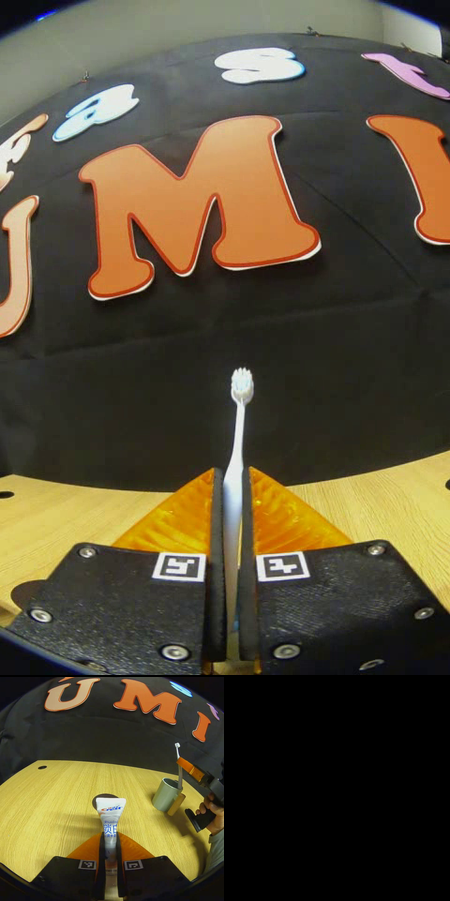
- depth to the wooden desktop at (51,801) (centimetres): 27.2
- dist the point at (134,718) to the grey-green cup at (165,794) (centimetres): 55.0
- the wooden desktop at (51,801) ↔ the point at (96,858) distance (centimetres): 27.0
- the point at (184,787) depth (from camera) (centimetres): 56.3
